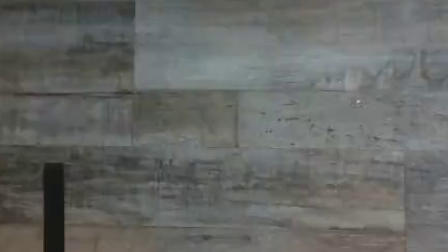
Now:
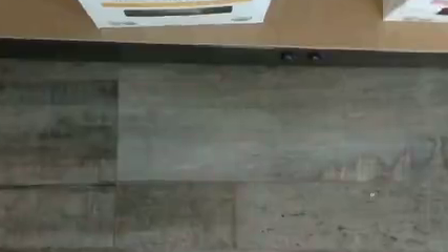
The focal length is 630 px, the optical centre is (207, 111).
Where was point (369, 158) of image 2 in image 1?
[356, 69]
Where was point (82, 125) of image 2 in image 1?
[103, 41]
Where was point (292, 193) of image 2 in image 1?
[287, 100]
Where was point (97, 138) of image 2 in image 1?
[116, 52]
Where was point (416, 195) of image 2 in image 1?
[397, 102]
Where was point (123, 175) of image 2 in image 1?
[139, 85]
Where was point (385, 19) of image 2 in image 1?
out of view
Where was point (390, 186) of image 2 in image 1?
[375, 94]
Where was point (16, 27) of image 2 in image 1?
out of view
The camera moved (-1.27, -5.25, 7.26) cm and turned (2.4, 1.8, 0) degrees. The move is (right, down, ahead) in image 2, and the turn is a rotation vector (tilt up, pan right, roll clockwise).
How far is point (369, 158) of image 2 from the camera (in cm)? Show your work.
In image 1: (356, 69)
Lens distortion: small
With the camera's turn undone = (356, 69) rotated by (-2.4, -1.8, 0) degrees = (335, 96)
Shift in y = 96 − 158 = -62 px
Pixels from centre = 96 − 111 = -15 px
Depth = (focal length × move down − pixels from centre × move ahead) / shift = (630 × (-5.25) − (-15) × 7.26) / (-62) = (-3307.5 − (-108.9)) / (-62) = -3198.6 / (-62) = 51.6 cm
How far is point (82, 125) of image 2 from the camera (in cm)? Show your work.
In image 1: (103, 41)
Lens distortion: small
With the camera's turn undone = (103, 41) rotated by (-2.4, -1.8, 0) degrees = (83, 67)
Shift in y = 67 − 125 = -58 px
Pixels from centre = 67 − 111 = -44 px
Depth = (focal length × move down − pixels from centre × move ahead) / shift = (630 × (-5.25) − (-44) × 7.26) / (-58) = (-3307.5 − (-319.44)) / (-58) = -2988.06 / (-58) = 51.5 cm
